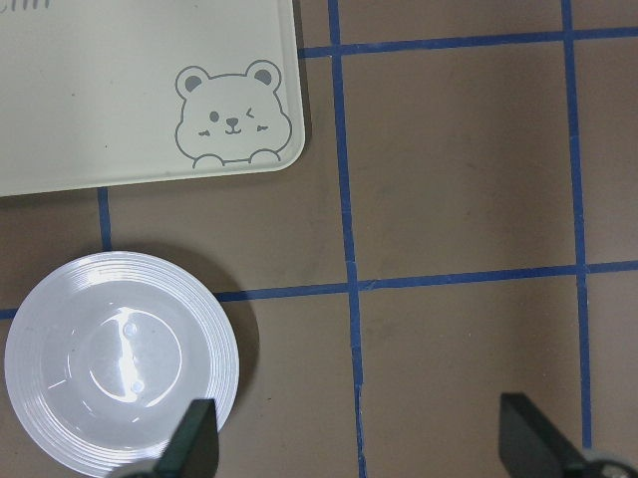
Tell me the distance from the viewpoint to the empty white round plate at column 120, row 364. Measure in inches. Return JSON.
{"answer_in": 18.5}
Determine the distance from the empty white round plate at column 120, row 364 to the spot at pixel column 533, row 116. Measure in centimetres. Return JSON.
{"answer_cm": 49.0}
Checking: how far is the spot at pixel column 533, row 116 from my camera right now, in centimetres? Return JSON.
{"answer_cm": 47.0}
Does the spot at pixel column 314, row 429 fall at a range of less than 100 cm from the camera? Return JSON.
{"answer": true}
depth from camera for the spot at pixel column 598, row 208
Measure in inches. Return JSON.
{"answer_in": 18.8}
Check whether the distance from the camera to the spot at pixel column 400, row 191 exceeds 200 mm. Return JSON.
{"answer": true}
